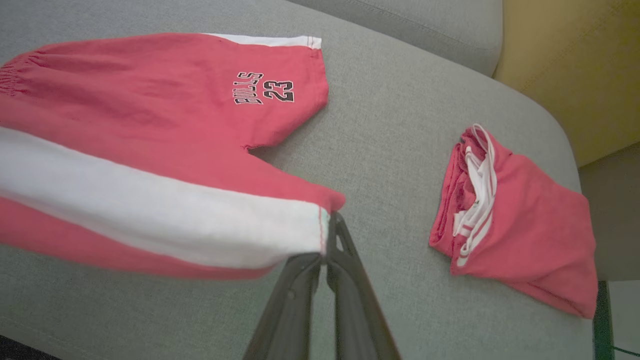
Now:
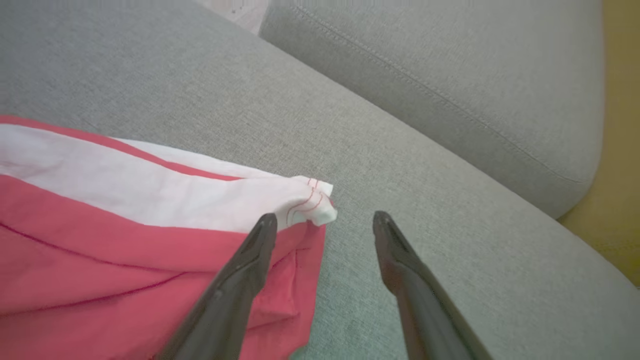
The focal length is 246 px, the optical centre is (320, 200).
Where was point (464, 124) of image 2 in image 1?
[399, 25]
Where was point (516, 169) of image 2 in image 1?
[442, 50]
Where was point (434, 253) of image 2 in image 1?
[386, 73]
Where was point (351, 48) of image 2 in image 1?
out of view
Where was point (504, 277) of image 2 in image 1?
[430, 83]
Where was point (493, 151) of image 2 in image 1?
[423, 40]
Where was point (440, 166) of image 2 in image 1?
[383, 37]
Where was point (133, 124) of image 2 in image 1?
[201, 29]
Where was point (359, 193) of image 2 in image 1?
[337, 49]
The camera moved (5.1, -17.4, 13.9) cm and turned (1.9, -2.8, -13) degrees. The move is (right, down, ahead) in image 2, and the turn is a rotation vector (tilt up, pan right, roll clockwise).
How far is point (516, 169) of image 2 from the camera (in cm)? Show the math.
In image 1: (442, 50)
Lens distortion: small
With the camera's turn undone = (442, 50) rotated by (-1.9, 2.8, 13) degrees = (485, 89)
Parallax in y = 89 - 169 = -80 px
Pixels from centre = 89 - 200 = -111 px
Depth = (focal length * move down - pixels from centre * move ahead) / parallax = (246 * (-17.4) - (-111) * 13.9) / (-80) = (-4280.4 - (-1542.9)) / (-80) = -2737.5 / (-80) = 34.2 cm
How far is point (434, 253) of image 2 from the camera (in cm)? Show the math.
In image 1: (386, 73)
Lens distortion: small
With the camera's turn undone = (386, 73) rotated by (-1.9, 2.8, 13) degrees = (424, 100)
Parallax in y = 100 - 253 = -153 px
Pixels from centre = 100 - 200 = -100 px
Depth = (focal length * move down - pixels from centre * move ahead) / parallax = (246 * (-17.4) - (-100) * 13.9) / (-153) = (-4280.4 - (-1390)) / (-153) = -2890.4 / (-153) = 18.9 cm
